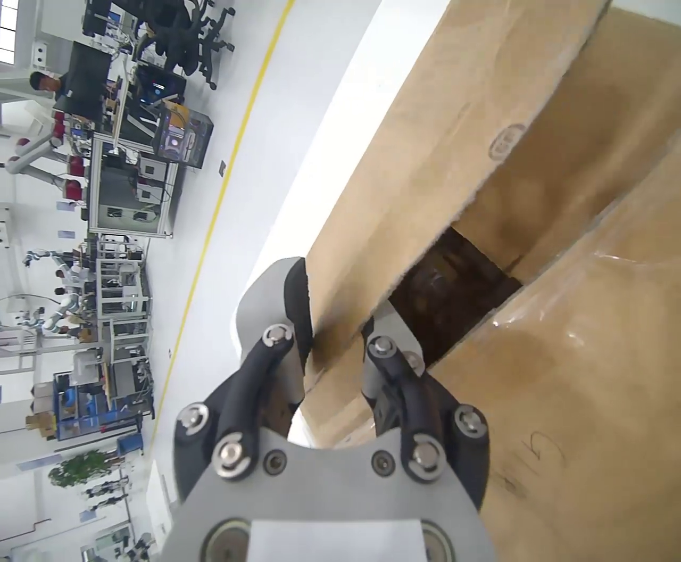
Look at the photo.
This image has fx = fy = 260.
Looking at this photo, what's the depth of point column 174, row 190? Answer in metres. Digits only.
3.23
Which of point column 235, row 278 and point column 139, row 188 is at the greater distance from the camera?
point column 139, row 188
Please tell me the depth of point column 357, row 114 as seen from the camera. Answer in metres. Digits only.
0.39
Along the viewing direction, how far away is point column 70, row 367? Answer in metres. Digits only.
4.42
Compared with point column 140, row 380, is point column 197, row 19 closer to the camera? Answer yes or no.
yes
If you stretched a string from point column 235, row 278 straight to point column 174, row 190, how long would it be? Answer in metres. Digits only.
2.09
